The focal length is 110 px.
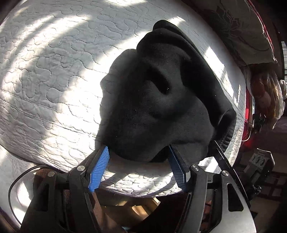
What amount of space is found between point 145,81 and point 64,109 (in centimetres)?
9.1

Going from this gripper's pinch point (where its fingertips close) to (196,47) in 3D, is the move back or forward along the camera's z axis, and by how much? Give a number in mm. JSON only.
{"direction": "forward", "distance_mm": 41}

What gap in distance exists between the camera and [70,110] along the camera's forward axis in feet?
0.34

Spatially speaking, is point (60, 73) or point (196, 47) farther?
point (196, 47)

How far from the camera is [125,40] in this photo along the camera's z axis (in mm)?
118

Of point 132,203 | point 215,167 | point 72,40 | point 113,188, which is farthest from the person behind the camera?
point 132,203

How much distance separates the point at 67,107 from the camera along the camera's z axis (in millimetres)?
101

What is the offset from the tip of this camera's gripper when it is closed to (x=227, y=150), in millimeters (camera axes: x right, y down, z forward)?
(299, 76, 135)

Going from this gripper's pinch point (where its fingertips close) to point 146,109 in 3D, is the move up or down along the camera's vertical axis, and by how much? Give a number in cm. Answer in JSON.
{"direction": "up", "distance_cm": 4.3}

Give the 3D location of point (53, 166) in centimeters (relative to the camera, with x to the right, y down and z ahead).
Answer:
(-13.0, 7.6, 12.0)

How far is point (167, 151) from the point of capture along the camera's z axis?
12.1 centimetres

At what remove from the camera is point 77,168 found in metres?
0.07

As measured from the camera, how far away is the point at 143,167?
0.511 feet

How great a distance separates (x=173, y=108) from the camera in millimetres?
117

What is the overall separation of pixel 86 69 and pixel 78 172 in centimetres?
10.1

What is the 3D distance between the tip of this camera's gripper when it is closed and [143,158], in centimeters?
2.1

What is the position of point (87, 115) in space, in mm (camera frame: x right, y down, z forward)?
(-55, -2, 111)

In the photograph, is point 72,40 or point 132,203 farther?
point 132,203

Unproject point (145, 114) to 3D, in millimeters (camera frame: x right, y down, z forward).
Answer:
(7, -3, 110)

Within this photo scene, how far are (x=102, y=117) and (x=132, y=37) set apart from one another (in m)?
0.11

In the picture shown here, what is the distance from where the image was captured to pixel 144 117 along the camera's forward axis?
0.11 metres

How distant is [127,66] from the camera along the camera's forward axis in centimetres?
12.2

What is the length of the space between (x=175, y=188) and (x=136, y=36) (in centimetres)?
30.2

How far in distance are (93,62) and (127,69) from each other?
40mm

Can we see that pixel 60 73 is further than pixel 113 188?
No

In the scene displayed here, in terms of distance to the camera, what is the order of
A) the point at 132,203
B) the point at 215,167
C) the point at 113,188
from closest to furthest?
the point at 113,188 → the point at 215,167 → the point at 132,203

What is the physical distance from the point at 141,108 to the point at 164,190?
19.3 centimetres
